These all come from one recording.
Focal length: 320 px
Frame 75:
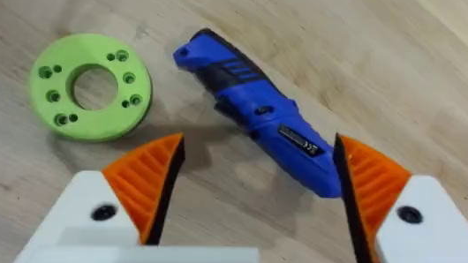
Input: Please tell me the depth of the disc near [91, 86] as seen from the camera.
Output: Somewhere near 267 mm.
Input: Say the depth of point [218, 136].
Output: About 295 mm.
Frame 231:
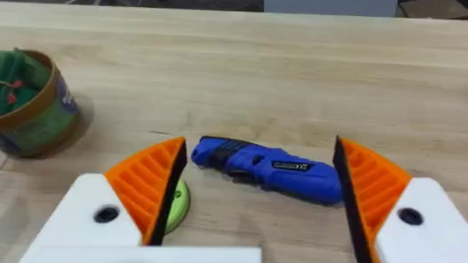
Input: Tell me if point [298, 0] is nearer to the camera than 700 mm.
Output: No.
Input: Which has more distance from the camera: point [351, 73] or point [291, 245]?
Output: Probably point [351, 73].
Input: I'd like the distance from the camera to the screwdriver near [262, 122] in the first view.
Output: It's roughly 250 mm from the lens.
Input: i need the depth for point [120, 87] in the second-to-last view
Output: About 258 mm from the camera.
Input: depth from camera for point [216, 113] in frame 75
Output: Looks like 295 mm.
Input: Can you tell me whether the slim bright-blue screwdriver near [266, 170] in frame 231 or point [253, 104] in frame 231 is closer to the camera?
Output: The slim bright-blue screwdriver near [266, 170] in frame 231 is in front.
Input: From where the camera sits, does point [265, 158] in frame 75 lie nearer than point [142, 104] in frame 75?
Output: No.
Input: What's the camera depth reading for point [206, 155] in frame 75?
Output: It's roughly 292 mm from the lens.
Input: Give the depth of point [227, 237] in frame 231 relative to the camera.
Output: It's 406 mm away.
